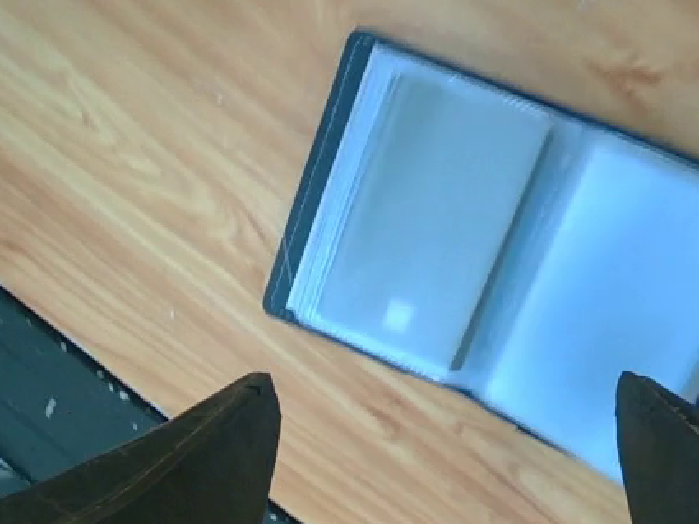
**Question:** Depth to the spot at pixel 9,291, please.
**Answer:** Approximately 30.7 centimeters.

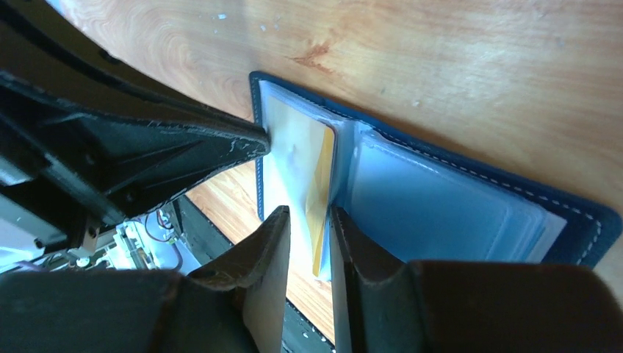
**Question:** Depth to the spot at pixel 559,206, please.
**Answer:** Approximately 8.3 centimeters.

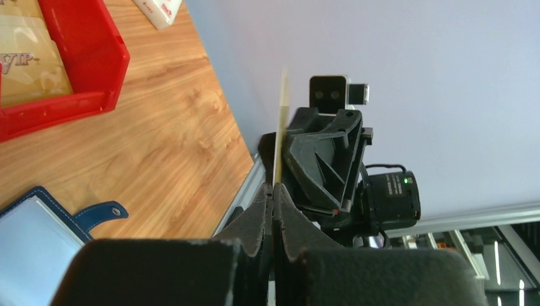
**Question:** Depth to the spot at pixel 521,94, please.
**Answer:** Approximately 53.6 centimeters.

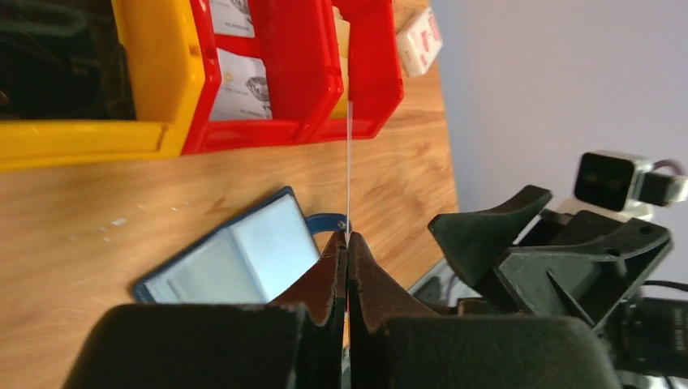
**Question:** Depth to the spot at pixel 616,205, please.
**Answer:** Approximately 26.3 centimeters.

